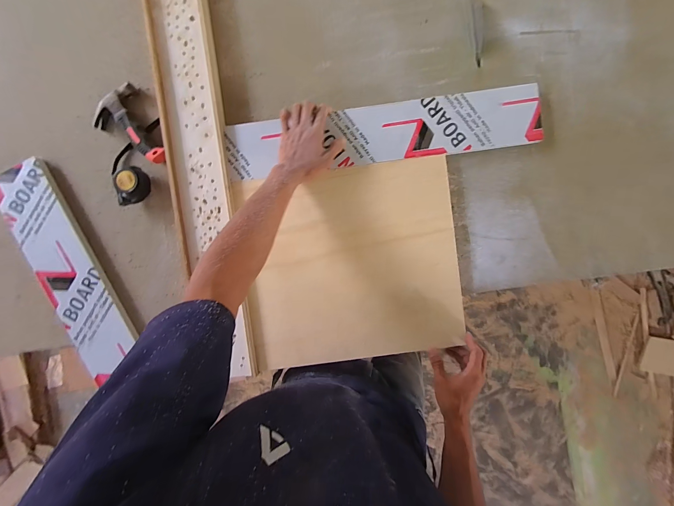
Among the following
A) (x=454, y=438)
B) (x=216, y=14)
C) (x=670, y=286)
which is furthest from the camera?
(x=670, y=286)

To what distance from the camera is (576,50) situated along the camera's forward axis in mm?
576

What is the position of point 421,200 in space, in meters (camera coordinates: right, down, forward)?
(0.161, -0.099, 0.563)

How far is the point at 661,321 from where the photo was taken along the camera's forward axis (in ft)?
4.201

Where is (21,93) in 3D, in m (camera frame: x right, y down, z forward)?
(-0.607, -0.307, 0.571)

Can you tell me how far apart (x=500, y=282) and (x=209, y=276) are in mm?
538

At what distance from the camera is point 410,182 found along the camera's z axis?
1.843 ft

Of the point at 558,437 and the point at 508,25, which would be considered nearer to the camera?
the point at 508,25

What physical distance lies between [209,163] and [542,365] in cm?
157.0

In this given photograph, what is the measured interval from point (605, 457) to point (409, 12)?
1.882 metres

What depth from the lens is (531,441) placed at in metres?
1.336

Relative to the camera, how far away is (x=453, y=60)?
0.572 meters

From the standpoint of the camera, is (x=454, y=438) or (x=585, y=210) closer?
(x=454, y=438)

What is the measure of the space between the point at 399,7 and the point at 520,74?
0.266 metres

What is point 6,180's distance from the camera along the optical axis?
565mm

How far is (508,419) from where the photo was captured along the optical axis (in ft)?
4.436

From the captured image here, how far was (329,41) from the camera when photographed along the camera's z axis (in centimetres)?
57.6

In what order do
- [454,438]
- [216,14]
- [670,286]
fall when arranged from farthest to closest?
[670,286] > [216,14] > [454,438]

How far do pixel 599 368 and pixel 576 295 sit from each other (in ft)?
1.125

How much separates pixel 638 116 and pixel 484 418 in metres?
1.293

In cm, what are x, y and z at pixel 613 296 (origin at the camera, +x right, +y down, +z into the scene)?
(121.6, 19.3, 130.5)

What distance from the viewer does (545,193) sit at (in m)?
0.582
